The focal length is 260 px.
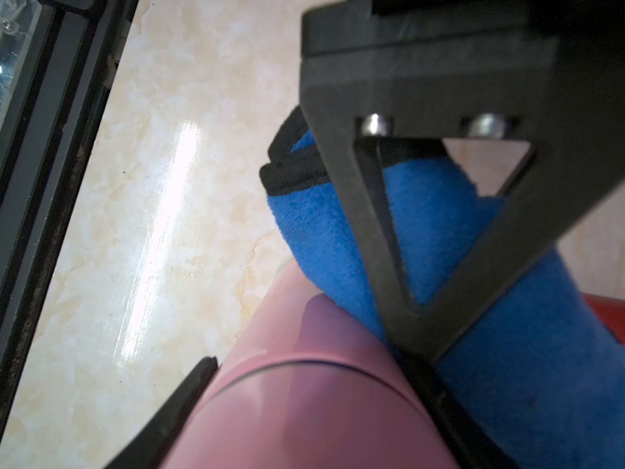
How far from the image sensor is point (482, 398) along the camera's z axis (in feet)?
0.254

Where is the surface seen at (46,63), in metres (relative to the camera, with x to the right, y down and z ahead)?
(-0.247, -0.148, 0.230)

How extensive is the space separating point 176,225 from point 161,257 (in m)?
0.029

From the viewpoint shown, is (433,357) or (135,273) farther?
(135,273)

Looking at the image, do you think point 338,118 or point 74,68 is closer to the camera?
point 338,118

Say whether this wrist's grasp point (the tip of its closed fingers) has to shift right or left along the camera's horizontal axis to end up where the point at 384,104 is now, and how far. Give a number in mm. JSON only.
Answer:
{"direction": "right", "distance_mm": 18}

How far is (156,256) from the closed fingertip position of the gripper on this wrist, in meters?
0.192

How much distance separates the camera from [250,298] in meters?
0.242

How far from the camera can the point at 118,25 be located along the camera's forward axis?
9.60 inches

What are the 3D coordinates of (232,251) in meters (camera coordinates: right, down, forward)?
(-0.075, 0.014, 0.242)

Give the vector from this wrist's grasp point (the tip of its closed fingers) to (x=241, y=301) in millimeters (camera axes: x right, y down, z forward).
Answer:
(-62, 9, 144)

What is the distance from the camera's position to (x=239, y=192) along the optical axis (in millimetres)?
246

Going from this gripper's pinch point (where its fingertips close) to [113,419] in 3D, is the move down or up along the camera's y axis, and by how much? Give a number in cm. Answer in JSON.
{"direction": "down", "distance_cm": 9.4}

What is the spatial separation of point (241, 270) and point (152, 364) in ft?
0.336

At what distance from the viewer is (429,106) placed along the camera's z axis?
5.2cm

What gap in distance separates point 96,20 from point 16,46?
7.3cm

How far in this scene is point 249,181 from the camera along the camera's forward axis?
0.816 ft

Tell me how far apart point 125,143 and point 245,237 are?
0.135 meters

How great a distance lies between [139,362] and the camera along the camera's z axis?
0.722 ft

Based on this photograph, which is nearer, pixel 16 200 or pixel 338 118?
pixel 338 118

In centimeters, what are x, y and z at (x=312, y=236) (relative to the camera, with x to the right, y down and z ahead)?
(0.0, 0.0, 8.5)

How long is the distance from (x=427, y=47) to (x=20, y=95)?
0.348 metres

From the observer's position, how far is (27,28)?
8.87 inches

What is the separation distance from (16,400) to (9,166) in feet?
0.619

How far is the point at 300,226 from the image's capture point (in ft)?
0.282
